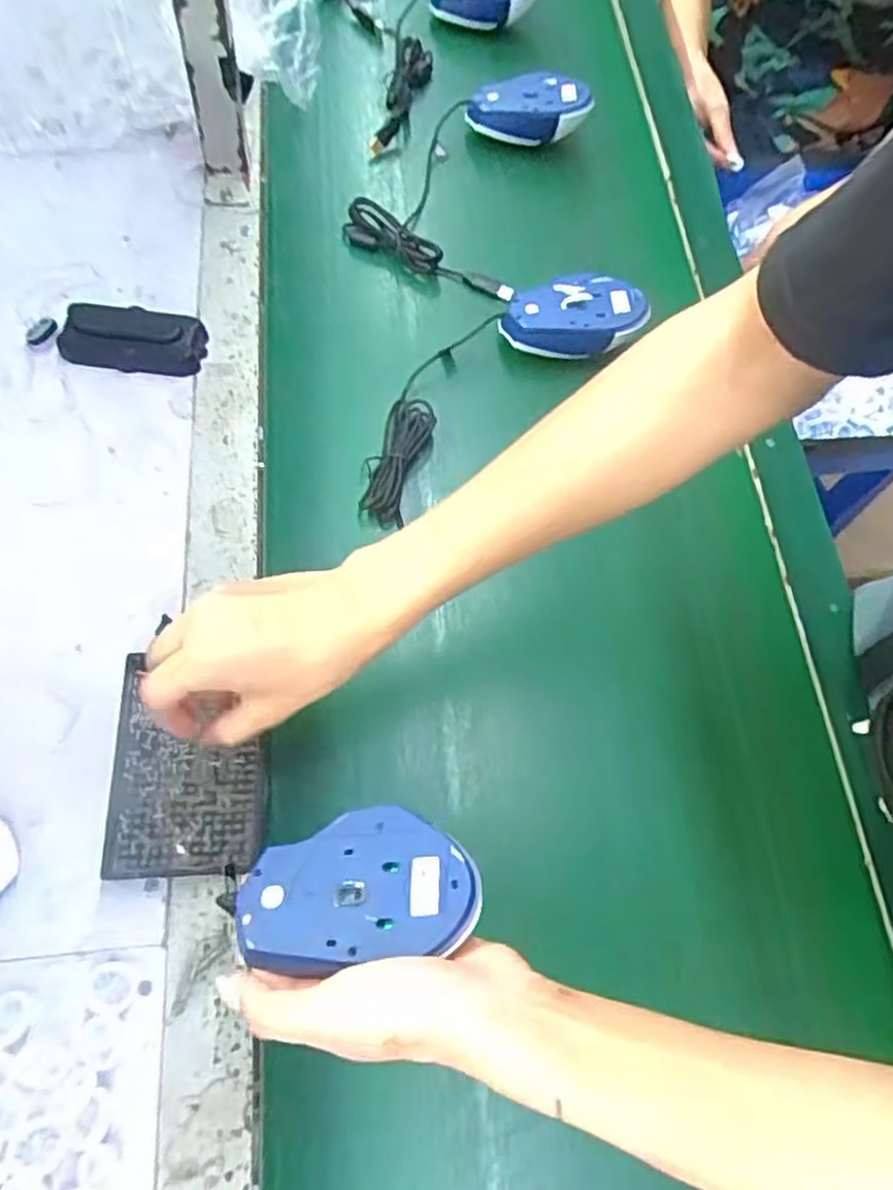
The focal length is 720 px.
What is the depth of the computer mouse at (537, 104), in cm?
72.1
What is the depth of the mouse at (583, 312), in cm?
60.9
